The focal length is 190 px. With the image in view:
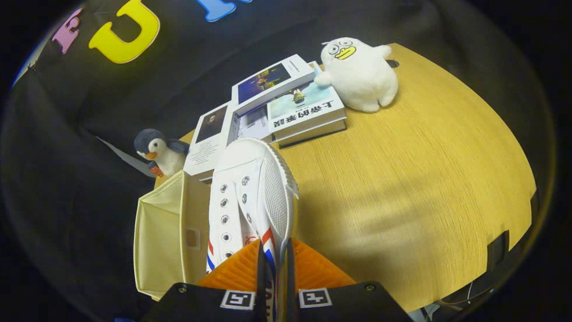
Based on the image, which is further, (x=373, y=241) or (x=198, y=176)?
(x=198, y=176)

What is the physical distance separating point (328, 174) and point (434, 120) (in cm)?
27.5

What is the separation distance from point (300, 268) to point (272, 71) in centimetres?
56.5

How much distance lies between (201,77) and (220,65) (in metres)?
0.10

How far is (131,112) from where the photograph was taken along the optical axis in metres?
0.68

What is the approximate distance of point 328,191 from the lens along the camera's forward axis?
35.0 cm

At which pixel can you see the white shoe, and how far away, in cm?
[250, 194], 14.9 cm

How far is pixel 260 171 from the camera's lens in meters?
0.15

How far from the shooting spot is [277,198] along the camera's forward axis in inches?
5.60

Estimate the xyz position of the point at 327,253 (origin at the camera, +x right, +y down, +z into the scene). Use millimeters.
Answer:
(73, 180, 286)

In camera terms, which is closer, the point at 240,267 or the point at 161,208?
the point at 240,267

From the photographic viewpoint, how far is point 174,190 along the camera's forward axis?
0.33 metres

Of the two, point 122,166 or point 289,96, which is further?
point 122,166

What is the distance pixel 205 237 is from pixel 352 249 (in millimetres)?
245

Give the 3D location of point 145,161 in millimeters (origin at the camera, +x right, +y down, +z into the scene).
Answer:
(-931, -9, 1024)

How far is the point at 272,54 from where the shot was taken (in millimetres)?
615

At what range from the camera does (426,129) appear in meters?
0.31

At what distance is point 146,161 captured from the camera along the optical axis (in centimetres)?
102.7

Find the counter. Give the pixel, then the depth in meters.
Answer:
(409, 183), 0.282 meters

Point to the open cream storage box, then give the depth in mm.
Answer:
(163, 235), 359 mm
